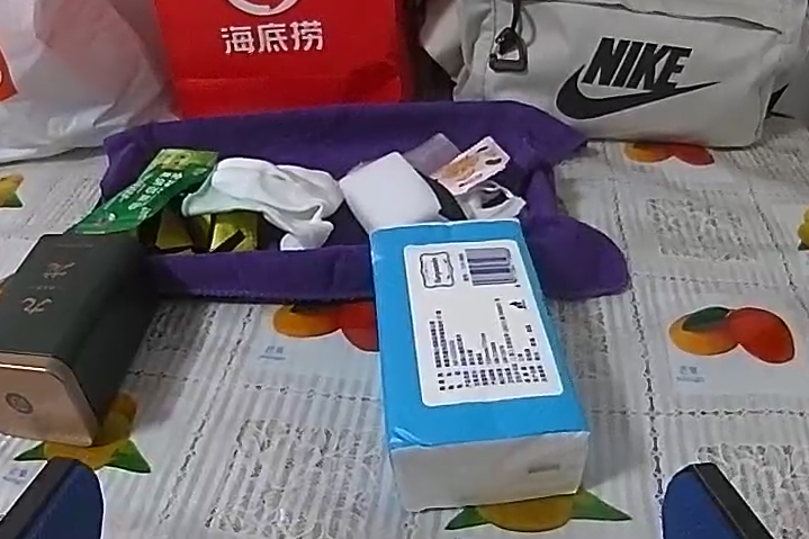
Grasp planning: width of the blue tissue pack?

0.087 metres.

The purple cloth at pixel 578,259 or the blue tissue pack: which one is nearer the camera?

The blue tissue pack.

